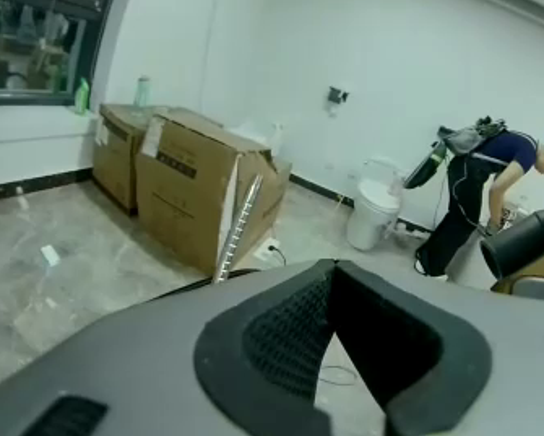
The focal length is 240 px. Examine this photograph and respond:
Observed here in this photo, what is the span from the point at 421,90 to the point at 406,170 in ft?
2.528

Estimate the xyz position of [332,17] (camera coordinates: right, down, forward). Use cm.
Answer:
(49.0, -185.7, 173.3)

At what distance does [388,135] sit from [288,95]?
3.554 ft

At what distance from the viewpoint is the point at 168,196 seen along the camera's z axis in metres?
1.178

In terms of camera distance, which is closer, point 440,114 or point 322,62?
point 440,114

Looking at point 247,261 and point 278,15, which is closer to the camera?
point 247,261

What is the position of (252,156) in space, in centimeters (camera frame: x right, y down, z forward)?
(-9.3, -26.9, 110.0)

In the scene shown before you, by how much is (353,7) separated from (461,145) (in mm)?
1652

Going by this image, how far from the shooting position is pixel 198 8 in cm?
142.7

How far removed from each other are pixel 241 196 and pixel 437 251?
146.2 cm

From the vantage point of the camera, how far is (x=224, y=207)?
107.3cm

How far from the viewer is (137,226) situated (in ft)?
4.652

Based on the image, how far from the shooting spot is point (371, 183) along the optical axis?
180.6cm

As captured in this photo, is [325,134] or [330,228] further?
[325,134]

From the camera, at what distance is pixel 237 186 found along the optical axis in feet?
3.544

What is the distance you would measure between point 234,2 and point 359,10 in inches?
46.22

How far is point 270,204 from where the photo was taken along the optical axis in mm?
1550

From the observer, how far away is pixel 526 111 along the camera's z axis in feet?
4.317

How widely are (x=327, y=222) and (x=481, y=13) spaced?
2.402 meters

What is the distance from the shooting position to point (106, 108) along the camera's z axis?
4.238 ft

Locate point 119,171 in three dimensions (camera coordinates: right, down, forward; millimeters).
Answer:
(-867, -212, 1334)
